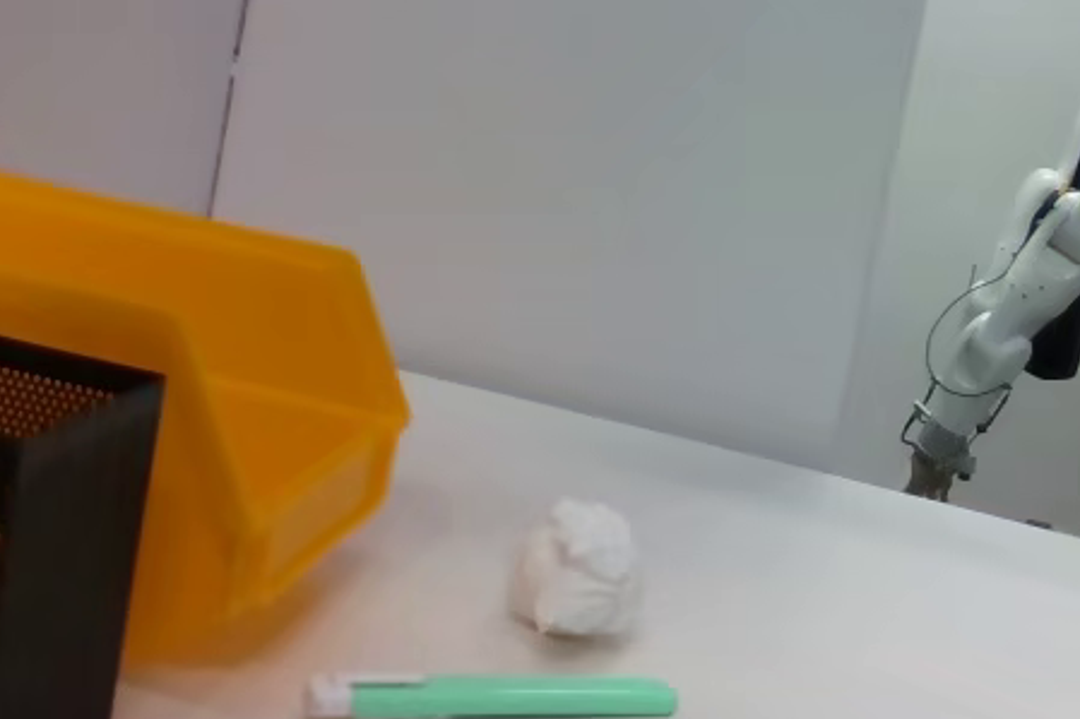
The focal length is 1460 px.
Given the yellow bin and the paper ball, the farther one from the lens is the paper ball.
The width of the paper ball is 45 millimeters.
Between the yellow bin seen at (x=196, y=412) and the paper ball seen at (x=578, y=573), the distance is 165 millimeters.
